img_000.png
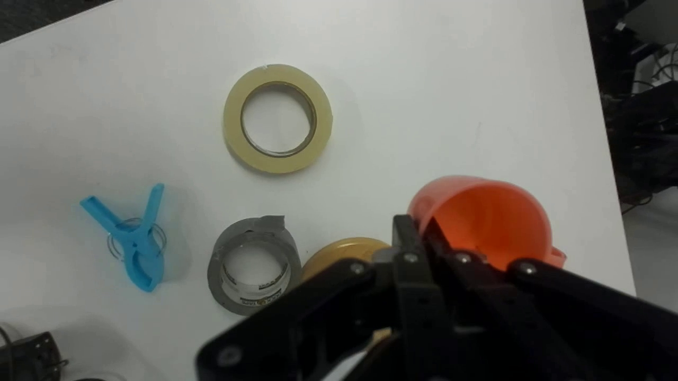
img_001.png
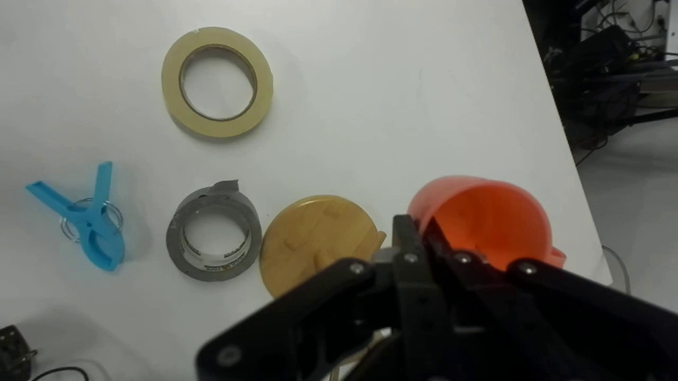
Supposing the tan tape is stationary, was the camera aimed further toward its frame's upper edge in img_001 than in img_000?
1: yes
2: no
2
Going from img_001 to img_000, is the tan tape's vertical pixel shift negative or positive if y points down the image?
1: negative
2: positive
2
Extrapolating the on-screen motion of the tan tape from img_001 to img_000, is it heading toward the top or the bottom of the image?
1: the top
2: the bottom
2
